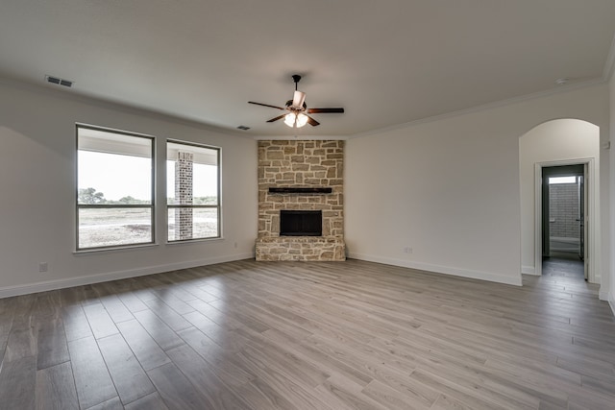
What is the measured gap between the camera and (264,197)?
6.68 metres

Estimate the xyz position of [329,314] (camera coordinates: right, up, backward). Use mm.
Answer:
(252, -1276, -3182)

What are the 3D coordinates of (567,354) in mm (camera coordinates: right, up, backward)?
(2197, -1267, -2309)

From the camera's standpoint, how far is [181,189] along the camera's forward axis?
220 inches

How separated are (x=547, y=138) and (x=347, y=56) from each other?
175 inches

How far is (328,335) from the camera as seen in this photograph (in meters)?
2.66

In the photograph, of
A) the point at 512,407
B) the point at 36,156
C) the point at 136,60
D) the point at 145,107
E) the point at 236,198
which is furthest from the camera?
the point at 236,198

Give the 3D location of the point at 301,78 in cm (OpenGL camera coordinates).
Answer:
(-8, 167, -359)

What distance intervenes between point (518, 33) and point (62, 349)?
512 centimetres

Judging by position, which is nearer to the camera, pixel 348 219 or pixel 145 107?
pixel 145 107

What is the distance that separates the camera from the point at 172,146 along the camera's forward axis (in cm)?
546

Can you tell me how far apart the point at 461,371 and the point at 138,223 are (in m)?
5.25

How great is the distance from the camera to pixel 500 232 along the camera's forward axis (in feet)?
14.8

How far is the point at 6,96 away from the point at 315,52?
425 cm

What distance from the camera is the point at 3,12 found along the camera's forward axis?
236 cm

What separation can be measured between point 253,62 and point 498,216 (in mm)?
4436

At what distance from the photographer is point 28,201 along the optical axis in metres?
3.87

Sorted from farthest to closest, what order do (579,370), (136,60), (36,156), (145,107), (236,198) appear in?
1. (236,198)
2. (145,107)
3. (36,156)
4. (136,60)
5. (579,370)

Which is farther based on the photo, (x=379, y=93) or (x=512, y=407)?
(x=379, y=93)

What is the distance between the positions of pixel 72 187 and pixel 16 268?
1292 millimetres

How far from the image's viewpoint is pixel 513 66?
3.28 meters

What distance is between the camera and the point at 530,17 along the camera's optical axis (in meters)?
2.42
